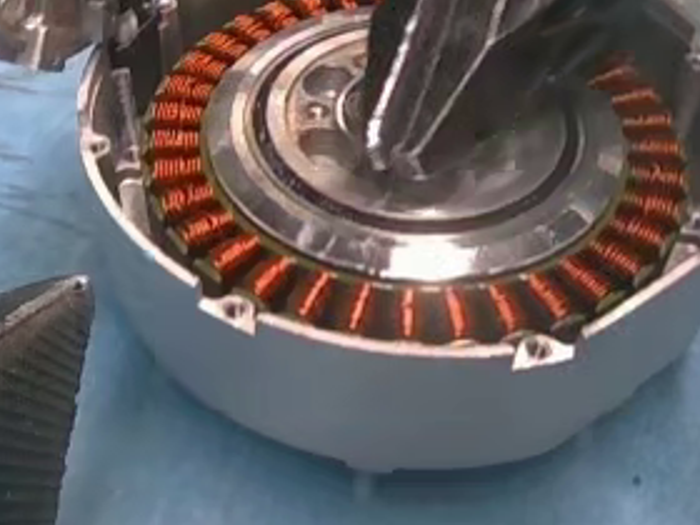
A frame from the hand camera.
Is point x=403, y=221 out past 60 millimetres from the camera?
yes
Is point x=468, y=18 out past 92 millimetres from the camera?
yes
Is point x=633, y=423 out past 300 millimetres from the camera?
no
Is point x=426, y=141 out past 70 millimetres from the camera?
yes
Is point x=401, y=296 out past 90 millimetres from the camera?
yes
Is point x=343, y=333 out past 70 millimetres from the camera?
yes
